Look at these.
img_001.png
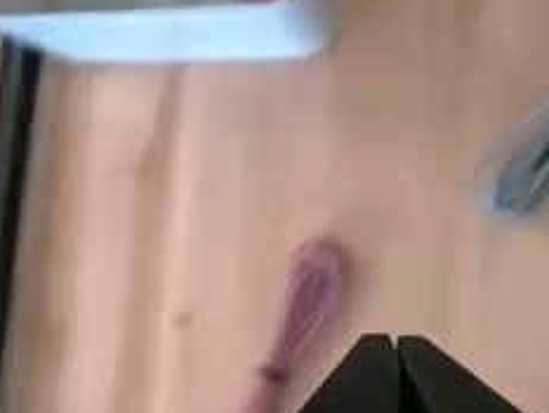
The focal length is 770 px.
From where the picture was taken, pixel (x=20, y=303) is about 45.7 cm away.
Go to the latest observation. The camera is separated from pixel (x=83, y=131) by 46.5 cm.
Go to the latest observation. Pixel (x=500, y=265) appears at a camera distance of 37.1 cm.
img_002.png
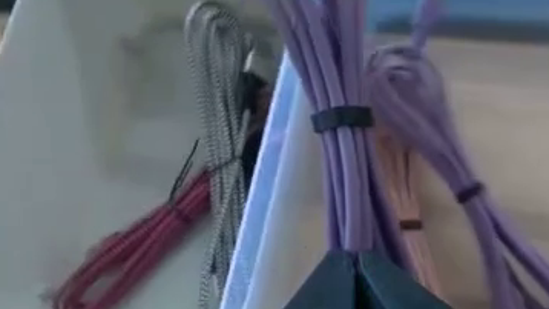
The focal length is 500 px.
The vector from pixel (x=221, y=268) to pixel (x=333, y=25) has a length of 14.5 cm.
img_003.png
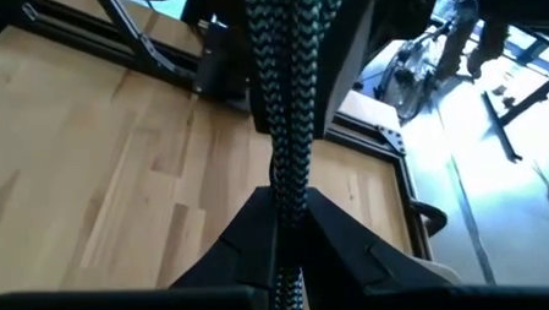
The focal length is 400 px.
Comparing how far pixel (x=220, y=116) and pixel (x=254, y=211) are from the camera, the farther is pixel (x=220, y=116).
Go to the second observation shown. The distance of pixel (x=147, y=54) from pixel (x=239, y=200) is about 12.1 cm.
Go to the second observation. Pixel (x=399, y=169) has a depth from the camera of 22.6 cm.
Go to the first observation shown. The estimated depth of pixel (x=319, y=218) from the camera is 40.7 cm.
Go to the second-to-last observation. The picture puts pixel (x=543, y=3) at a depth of 21.3 cm.
